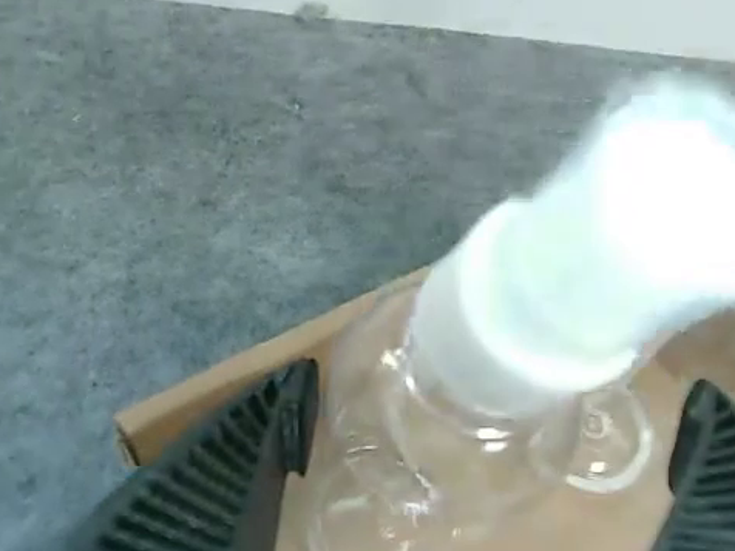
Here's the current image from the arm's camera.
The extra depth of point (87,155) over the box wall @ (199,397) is 8.5 centimetres.
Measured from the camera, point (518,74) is 27.6 centimetres away.
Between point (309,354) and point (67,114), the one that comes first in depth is point (309,354).
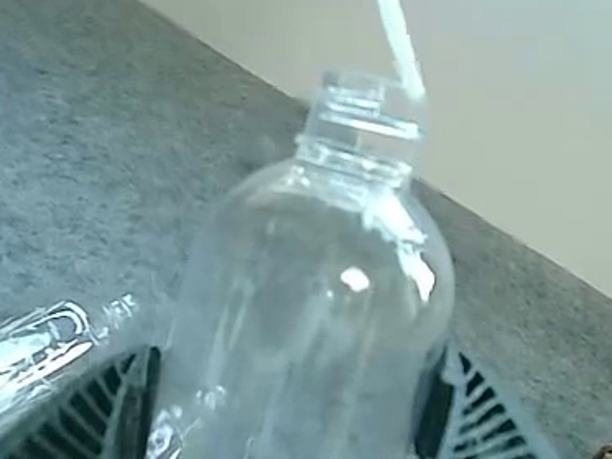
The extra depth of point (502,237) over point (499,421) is 35.0 centimetres.
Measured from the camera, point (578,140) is 43.5 centimetres away.
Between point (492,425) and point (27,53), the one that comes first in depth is point (492,425).
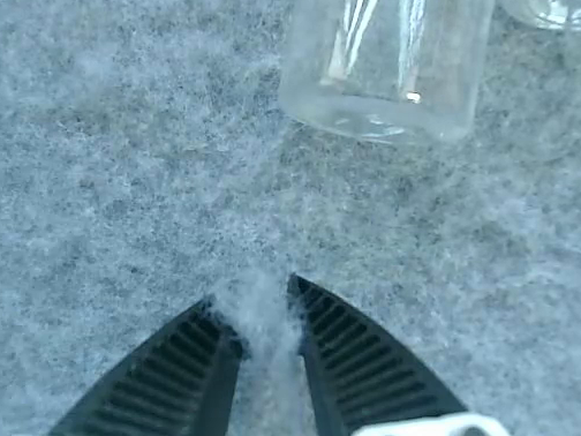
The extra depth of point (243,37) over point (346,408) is 4.4 centimetres.
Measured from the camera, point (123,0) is 13.8 centimetres away.
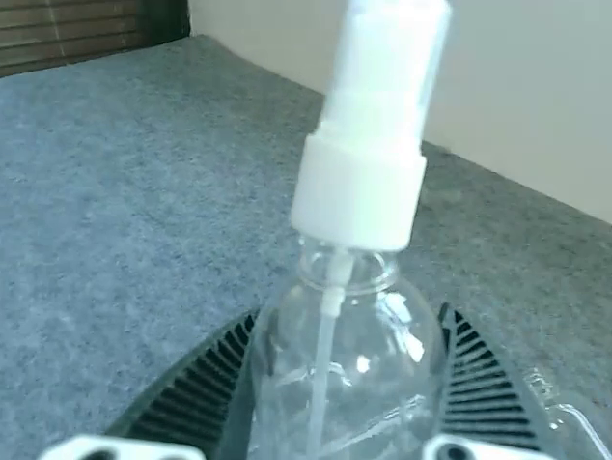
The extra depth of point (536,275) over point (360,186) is 26.3 centimetres.
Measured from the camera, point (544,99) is 39.3 centimetres away.
